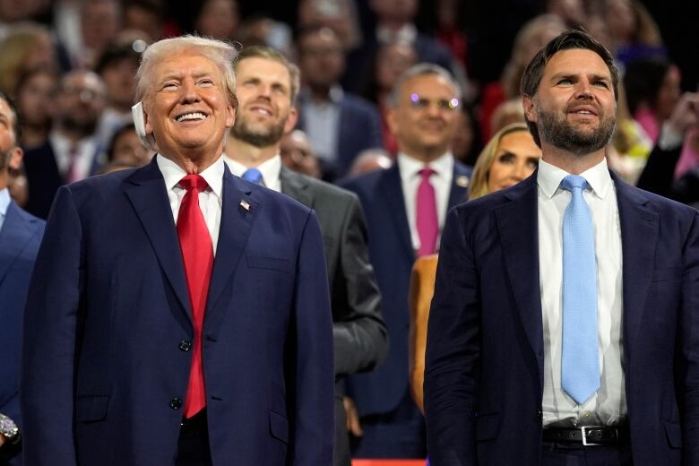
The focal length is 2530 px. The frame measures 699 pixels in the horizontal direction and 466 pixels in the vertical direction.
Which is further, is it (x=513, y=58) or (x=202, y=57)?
(x=513, y=58)

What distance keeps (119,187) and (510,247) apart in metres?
1.17

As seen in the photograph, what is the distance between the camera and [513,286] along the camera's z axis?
7348 mm

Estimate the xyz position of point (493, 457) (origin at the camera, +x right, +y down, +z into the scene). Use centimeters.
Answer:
(41, 64, 721)

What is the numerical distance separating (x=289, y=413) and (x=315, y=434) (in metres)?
0.24

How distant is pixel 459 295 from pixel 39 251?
4.15 feet

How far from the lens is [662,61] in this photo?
16.0 m

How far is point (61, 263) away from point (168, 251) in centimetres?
31

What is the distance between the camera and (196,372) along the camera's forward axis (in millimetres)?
6965

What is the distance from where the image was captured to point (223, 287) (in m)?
7.04

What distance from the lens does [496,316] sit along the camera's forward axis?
737cm

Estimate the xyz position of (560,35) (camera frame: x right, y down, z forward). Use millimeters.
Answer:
(677, -634, 8117)

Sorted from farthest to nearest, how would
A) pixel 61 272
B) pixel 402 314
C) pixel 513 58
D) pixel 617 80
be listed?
pixel 513 58, pixel 402 314, pixel 617 80, pixel 61 272

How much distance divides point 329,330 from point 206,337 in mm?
535

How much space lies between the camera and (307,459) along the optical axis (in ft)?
23.0

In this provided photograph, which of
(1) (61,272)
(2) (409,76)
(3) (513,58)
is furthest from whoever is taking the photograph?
(3) (513,58)

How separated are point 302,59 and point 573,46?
1009cm

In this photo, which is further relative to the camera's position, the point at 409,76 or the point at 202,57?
the point at 409,76

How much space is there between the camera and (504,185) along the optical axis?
10086mm

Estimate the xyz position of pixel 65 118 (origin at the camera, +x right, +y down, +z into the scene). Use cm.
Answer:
(-182, -73, 1627)

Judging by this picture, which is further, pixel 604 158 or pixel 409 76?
pixel 409 76

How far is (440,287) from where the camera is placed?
757 cm

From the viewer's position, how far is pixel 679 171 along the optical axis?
485 inches
